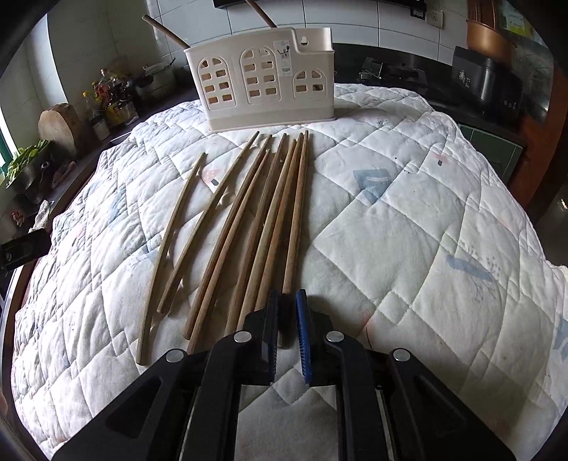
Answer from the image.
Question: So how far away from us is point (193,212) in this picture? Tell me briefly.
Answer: The scene depth at point (193,212) is 185 mm.

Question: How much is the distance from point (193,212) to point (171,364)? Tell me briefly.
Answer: The estimated distance from point (171,364) to point (193,212) is 147 mm.

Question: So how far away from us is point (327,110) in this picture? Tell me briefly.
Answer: Along the camera's viewing axis, point (327,110) is 259 mm out.

